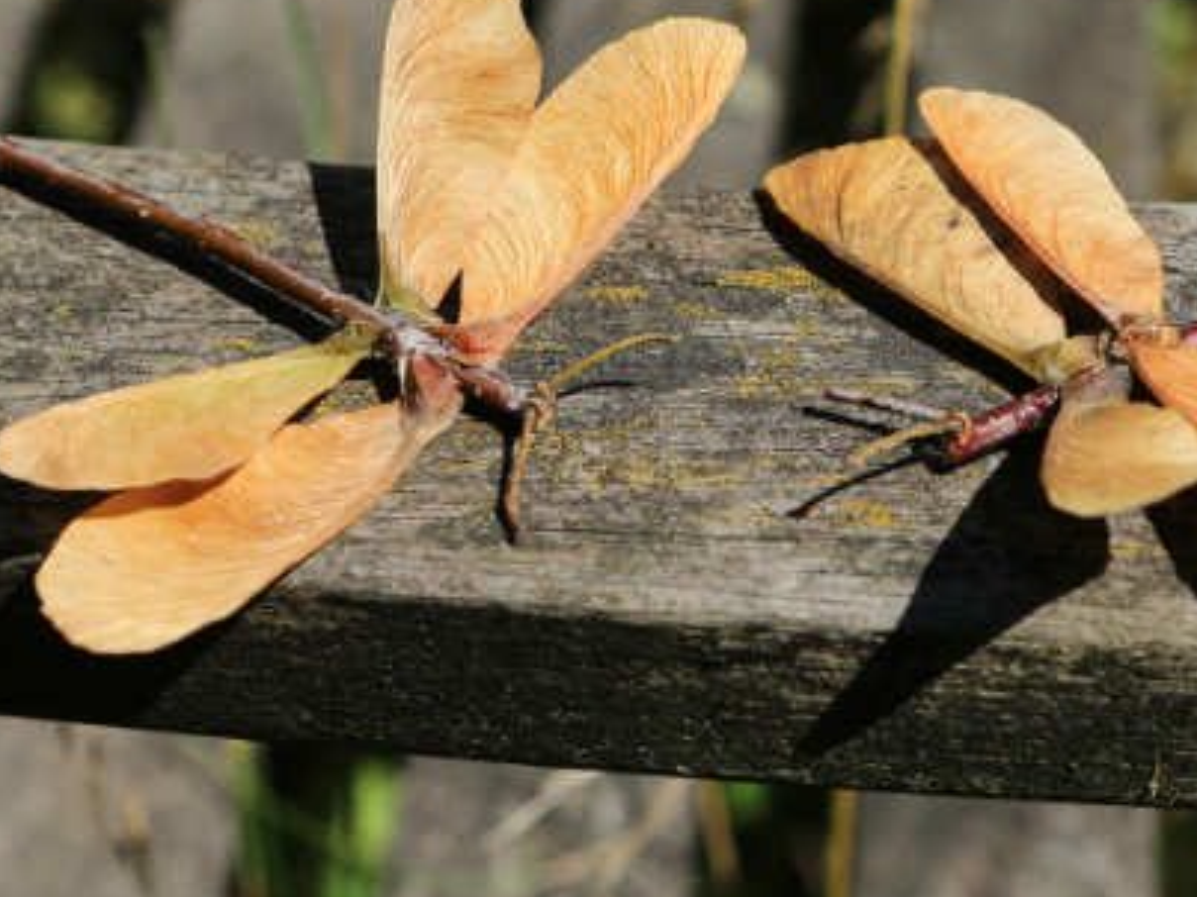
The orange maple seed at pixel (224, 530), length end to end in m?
0.040m
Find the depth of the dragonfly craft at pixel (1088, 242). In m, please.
0.168m
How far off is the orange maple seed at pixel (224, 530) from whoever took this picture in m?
0.149m
